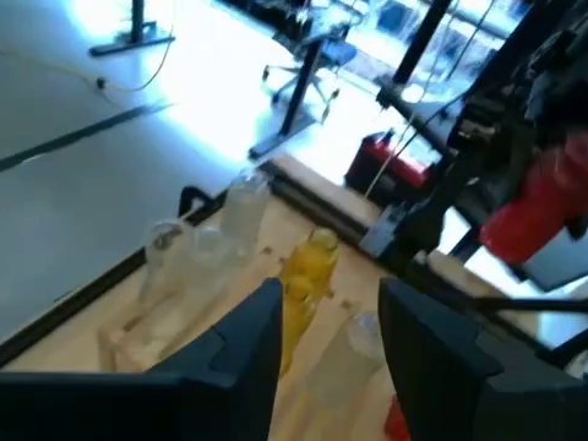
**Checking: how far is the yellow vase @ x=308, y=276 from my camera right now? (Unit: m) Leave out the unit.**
0.463

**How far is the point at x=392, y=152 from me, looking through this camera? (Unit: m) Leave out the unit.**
2.154

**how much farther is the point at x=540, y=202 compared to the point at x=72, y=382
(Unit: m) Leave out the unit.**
0.328

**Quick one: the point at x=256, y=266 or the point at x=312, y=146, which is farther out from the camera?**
point at x=312, y=146

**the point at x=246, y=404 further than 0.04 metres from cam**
Yep

